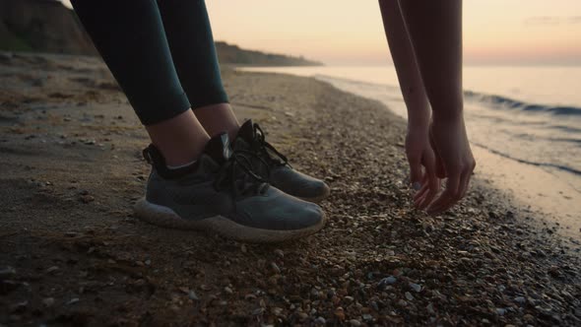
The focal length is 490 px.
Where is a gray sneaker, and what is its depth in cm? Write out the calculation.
Location: (224, 199)
Endpoints: (149, 181), (324, 223)
Size in pixels = sqrt((324 - 149)**2 + (223 - 181)**2) = 180 px
Real size ~ 24.6 cm
Distance = focal length * real size / size in pixels = 490 * 24.6 / 180 = 67.0 cm
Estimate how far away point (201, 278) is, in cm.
58.5
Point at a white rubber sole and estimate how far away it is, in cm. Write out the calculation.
Location: (218, 226)
Endpoints: (135, 212), (316, 231)
Size in pixels = sqrt((316 - 135)**2 + (231 - 212)**2) = 182 px
Real size ~ 24.9 cm
Distance = focal length * real size / size in pixels = 490 * 24.9 / 182 = 67.0 cm
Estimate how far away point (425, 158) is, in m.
0.63
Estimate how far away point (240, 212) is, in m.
0.66
